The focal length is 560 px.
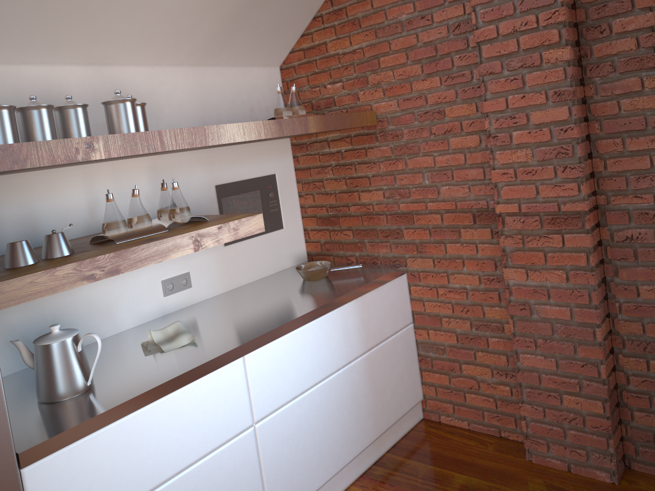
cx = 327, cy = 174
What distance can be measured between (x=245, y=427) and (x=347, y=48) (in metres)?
1.96

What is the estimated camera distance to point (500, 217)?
8.25 feet

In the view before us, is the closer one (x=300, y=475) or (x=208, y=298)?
(x=300, y=475)

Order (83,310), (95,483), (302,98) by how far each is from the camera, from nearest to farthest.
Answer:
(95,483) → (83,310) → (302,98)

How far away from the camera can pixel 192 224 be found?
90.3 inches

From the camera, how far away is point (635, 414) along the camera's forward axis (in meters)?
2.39

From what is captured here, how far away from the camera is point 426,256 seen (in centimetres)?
296

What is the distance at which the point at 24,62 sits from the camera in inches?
90.1

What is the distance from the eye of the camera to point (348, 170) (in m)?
3.20

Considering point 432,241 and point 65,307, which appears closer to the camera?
point 65,307

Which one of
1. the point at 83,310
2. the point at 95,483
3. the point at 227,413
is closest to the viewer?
the point at 95,483

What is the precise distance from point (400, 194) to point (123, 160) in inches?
55.2

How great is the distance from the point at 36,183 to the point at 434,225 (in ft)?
6.09

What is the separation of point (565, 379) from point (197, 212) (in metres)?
1.89

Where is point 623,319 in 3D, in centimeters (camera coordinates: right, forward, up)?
(125, 238, -61)

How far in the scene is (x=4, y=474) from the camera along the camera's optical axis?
1497 mm

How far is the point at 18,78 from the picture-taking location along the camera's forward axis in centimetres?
228

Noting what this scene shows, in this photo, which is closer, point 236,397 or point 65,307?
point 236,397

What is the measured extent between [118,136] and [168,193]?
0.56 meters

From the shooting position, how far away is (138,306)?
261 cm

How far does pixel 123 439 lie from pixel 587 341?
1.83 m

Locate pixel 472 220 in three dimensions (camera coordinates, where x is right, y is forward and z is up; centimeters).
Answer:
(71, 275, -22)

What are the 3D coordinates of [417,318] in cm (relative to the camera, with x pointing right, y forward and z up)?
(48, 304, -77)
